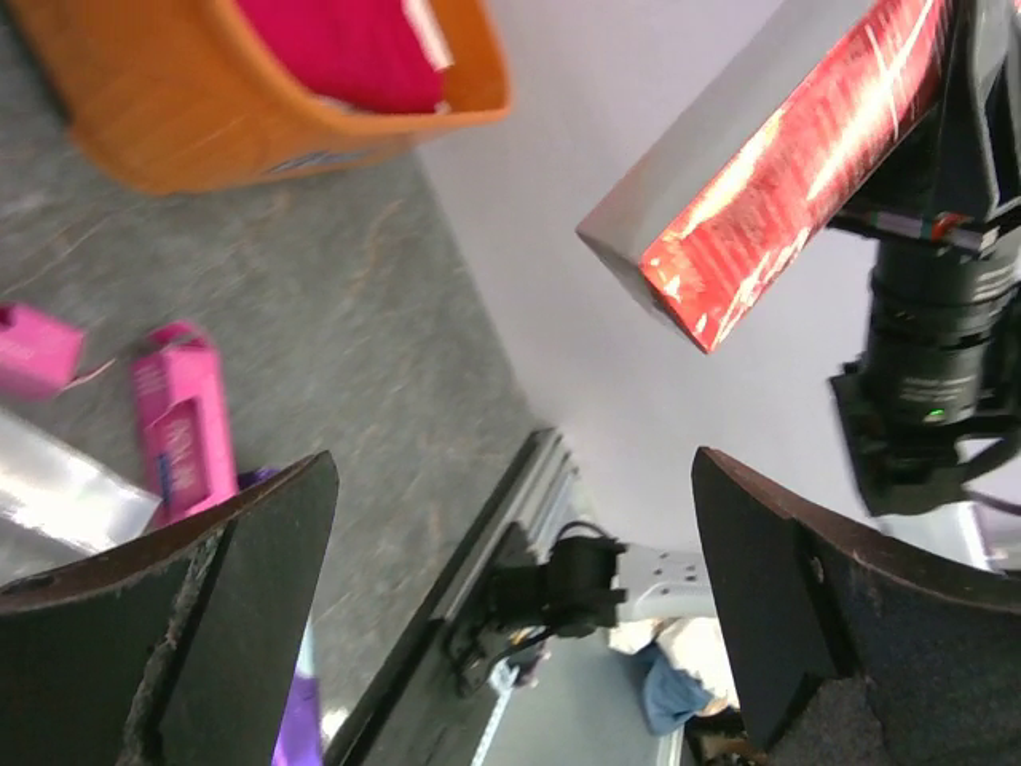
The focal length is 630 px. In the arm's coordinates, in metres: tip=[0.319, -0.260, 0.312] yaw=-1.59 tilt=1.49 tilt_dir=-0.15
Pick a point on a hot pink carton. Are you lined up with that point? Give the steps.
Hot pink carton: at (179, 382)
Spot straight below the gripper: left of the picture
Gap right in the picture: about 0.044 m
Gap up in the picture: about 0.132 m
Picture right, in the arm's axes = (cos(yaw), sin(yaw)) = (cos(-1.59), sin(-1.59)) = (-0.019, -1.000)
Picture up, in the arm's axes = (-sin(yaw), cos(yaw)) = (1.000, -0.019)
Move = gap right * picture right + gap up * picture up = 0.044 * (-0.019, -1.000) + 0.132 * (1.000, -0.019) = (0.131, -0.047) m
Target = tip + move = (0.319, -0.260) + (0.131, -0.047) = (0.450, -0.307) m
Distance to move = sqrt(0.131^2 + (-0.047)^2) = 0.139 m
Lined up (within 0.02 m)? 0.139 >= 0.02, so no
